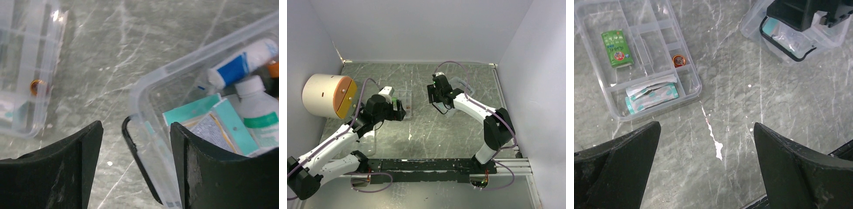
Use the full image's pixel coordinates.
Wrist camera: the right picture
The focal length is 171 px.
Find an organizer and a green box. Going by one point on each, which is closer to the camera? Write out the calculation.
Organizer: at (697, 85), depth ~ 33.6 cm
Green box: at (616, 47), depth ~ 27.8 cm
Comparison: 27.8 < 33.6
Answer: green box
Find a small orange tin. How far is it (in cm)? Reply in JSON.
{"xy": [678, 60], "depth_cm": 32.9}
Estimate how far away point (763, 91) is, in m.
0.382
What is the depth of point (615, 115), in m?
0.286
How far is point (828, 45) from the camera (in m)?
0.296
